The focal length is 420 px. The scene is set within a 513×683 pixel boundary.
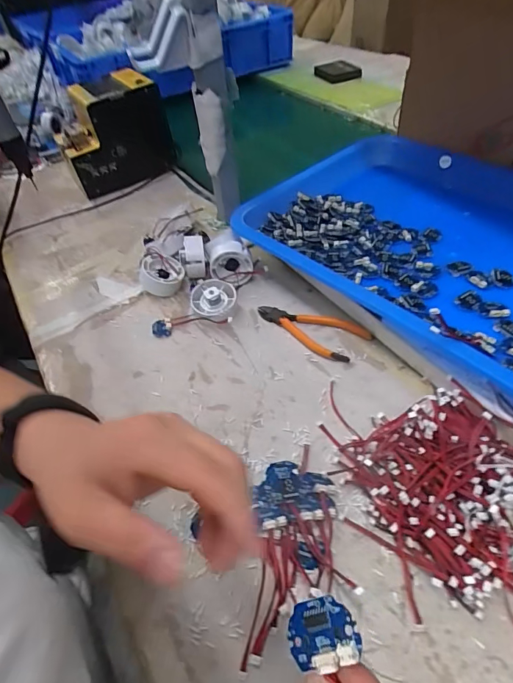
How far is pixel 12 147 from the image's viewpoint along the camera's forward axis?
59.5 centimetres

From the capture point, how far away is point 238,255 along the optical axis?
20.84 inches

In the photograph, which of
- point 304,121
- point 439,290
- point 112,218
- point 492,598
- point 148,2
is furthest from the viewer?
point 148,2

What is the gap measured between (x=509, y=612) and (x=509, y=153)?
53.0 centimetres

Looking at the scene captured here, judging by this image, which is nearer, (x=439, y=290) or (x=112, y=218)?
(x=439, y=290)

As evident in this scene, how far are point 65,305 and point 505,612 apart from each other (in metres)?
0.568

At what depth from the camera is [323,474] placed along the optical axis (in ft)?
1.159

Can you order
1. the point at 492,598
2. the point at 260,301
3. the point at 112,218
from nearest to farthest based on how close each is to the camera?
the point at 492,598
the point at 260,301
the point at 112,218

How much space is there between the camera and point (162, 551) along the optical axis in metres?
0.164

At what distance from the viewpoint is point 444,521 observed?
0.305 meters

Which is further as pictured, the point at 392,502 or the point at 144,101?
the point at 144,101

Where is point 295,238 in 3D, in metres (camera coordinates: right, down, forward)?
(0.050, -0.132, 0.531)

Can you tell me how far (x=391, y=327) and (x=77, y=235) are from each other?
0.533m

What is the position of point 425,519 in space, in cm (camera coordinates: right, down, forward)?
(12.5, 13.2, 30.8)

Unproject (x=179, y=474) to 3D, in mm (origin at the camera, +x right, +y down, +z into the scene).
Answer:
(-32, 55, 174)

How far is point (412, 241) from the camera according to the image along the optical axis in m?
0.513

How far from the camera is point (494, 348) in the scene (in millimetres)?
374

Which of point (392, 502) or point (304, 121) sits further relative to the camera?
point (304, 121)

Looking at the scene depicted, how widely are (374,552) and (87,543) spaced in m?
0.225

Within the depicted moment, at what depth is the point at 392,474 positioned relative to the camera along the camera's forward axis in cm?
34.1

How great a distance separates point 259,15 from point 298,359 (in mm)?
1138

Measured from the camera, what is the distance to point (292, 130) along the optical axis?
1045mm

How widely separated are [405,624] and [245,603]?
0.359 ft
